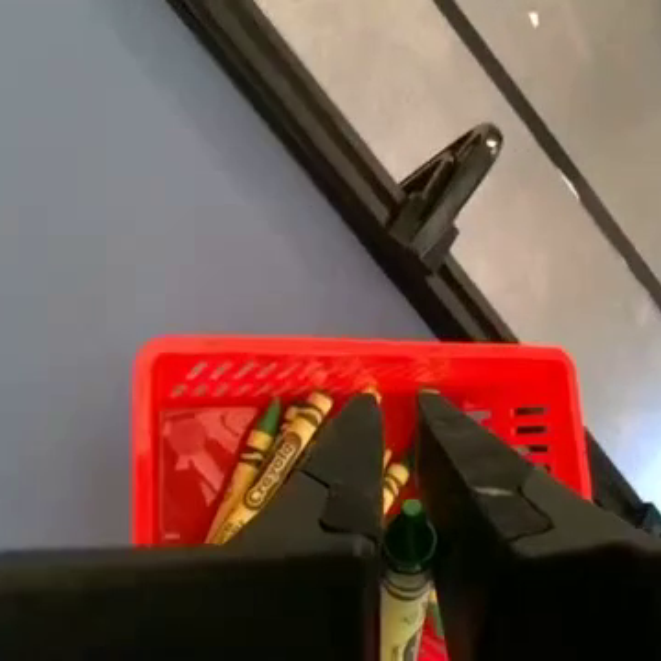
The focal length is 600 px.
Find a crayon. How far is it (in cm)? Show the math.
Position in the image: (257, 447)
Edges: (225, 519), (278, 400)
Size in pixels = √((278 − 225)² + (519 − 400)²) = 130 px
Actual size ≈ 3.8 cm
Distance from the camera = focal length × actual size ÷ size in pixels = 600 × 3.8 ÷ 130 = 17.5 cm
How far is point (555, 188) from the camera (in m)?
1.59
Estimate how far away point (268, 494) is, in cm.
17.0
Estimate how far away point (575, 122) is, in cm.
168.7
